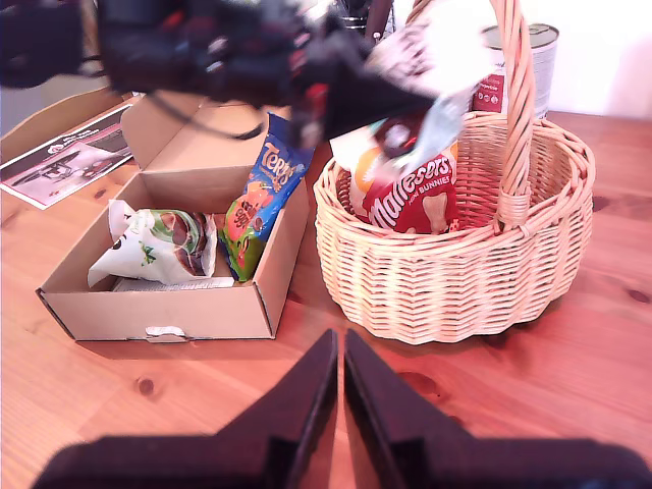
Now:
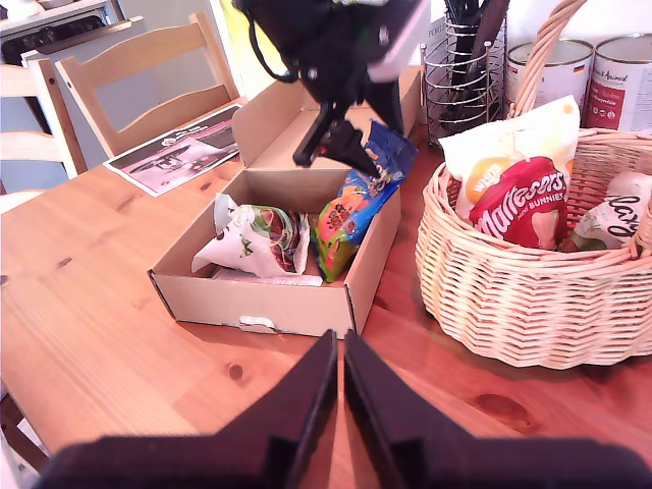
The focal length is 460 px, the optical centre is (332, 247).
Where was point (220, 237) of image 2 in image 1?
[117, 246]
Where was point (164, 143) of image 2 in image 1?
[51, 150]
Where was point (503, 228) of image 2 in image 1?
[395, 214]
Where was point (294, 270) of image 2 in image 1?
[203, 273]
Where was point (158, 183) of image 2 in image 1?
[46, 195]
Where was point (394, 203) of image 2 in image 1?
[300, 195]
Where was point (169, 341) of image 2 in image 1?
[69, 364]
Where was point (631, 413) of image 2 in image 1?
[528, 372]
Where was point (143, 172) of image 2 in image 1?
[28, 184]
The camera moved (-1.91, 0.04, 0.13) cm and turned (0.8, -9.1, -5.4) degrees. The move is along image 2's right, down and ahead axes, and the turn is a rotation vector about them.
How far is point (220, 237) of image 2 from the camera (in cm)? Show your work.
Match in image 1: (117, 246)
Lens distortion: small
Corrected for the turn = (117, 246) rotated by (-0.8, 9.1, 5.4) degrees = (201, 237)
Shift in x = 201 - 220 = -19 px
Pixels from centre = 201 - 332 = -131 px
Depth = (focal length × move right - pixels from centre × move ahead) / shift = (460 × (-1.91) - (-131) × 0.13) / (-19) = (-878.6 - (-17.03)) / (-19) = -861.57 / (-19) = 45.3 cm
